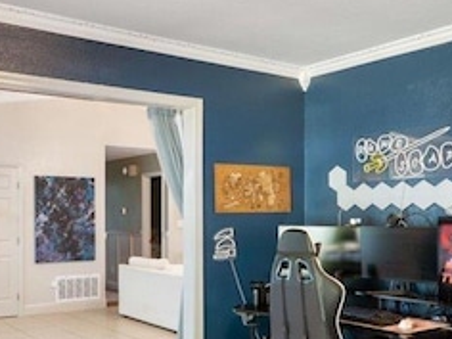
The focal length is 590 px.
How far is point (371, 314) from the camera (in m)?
3.398
